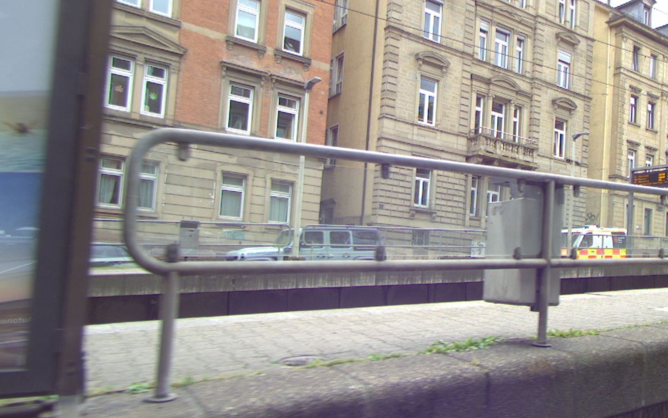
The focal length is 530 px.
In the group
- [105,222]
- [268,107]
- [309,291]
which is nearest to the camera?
[105,222]

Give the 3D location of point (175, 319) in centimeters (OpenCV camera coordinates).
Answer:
(-287, 197, 1015)

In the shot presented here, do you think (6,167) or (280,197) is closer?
(6,167)

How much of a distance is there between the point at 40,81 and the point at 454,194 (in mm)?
25009

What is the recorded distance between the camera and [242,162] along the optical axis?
21211 millimetres

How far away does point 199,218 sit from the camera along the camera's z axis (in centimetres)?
2041

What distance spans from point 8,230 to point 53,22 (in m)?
0.61

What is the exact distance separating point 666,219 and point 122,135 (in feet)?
132

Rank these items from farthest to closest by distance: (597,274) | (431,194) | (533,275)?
(431,194)
(597,274)
(533,275)

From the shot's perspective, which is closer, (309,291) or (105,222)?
(105,222)

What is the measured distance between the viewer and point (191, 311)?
404 inches

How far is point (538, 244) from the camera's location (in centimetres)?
272

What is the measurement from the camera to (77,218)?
1.76 m

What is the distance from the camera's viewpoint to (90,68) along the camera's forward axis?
1.77m

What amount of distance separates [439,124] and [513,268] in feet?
77.2

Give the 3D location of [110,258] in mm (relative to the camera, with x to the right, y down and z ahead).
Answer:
(-689, 151, 1758)

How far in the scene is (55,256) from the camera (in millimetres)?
1686

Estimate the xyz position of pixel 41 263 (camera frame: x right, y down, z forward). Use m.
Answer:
(-0.86, 0.16, 1.71)

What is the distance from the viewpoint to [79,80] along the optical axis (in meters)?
1.73

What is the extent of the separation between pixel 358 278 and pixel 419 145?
49.4 ft

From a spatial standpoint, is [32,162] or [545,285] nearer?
[32,162]

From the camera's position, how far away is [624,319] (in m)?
3.51

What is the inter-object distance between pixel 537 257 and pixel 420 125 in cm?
2290
